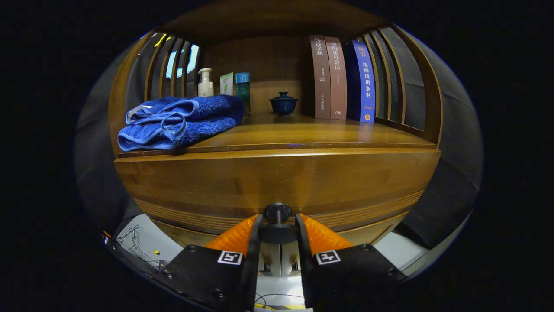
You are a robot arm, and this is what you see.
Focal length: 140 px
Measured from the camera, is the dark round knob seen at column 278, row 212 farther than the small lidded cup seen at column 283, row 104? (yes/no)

no

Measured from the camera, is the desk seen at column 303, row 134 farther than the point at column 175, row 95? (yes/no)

no

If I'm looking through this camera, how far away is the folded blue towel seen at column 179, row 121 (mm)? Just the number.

113

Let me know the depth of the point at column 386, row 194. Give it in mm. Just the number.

127

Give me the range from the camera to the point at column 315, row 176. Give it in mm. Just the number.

113

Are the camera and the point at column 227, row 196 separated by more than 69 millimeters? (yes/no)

yes

